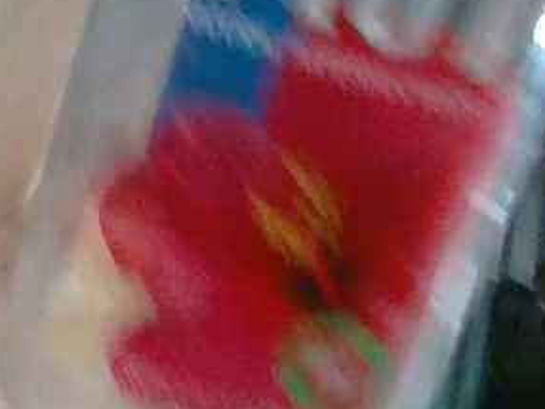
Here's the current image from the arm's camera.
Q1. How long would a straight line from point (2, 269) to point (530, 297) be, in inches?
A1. 15.3

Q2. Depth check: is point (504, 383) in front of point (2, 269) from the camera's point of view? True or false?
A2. False

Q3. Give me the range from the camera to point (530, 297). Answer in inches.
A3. 23.2

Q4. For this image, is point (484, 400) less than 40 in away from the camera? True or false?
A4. True

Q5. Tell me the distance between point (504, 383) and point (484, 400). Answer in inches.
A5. 0.7

